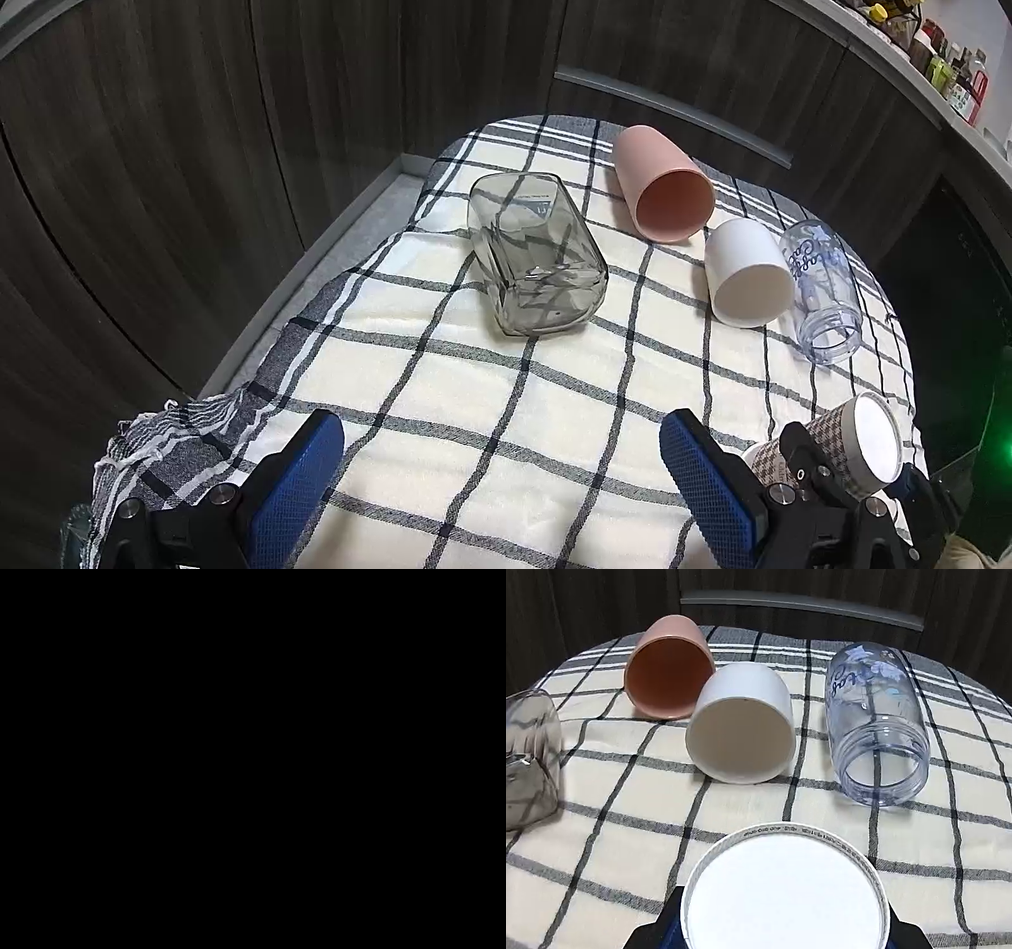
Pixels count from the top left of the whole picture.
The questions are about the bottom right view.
Going straight from the white cup at [740, 725] to the pink cup at [667, 672] covers 12 centimetres.
A gripper closing on the white cup at [740, 725] needs an opening of about 6 centimetres.
Measured point to point, the checked cloth at [968, 869] and the houndstooth paper cup at [783, 925] are 17 centimetres apart.
